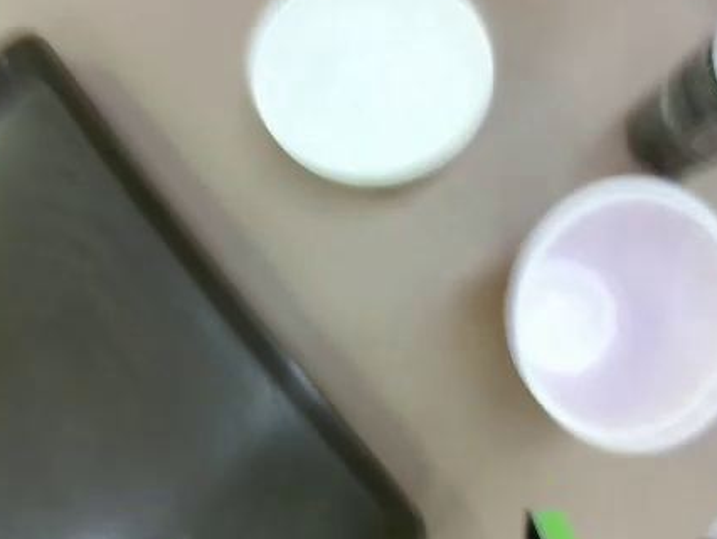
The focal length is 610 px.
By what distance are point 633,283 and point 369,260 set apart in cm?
13.7

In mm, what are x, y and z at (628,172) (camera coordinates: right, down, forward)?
(156, -57, 328)

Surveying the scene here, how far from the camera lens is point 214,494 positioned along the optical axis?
29.6 cm

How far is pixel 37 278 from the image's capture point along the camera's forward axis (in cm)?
29.8

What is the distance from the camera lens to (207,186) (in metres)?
0.32

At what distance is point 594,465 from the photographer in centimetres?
31.8

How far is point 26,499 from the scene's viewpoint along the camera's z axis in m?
0.29

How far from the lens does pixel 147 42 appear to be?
12.71 inches

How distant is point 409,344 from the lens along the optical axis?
1.051 feet

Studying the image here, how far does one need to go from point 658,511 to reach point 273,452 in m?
0.22

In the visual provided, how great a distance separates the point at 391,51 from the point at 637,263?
0.16 meters

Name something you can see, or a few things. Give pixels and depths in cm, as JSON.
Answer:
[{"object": "bare table", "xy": [465, 450], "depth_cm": 31.7}]

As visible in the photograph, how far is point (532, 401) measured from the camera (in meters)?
0.32

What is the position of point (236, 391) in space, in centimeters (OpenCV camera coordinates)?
(-6.2, 6.2, 30.1)

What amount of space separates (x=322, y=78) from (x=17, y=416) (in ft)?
0.80
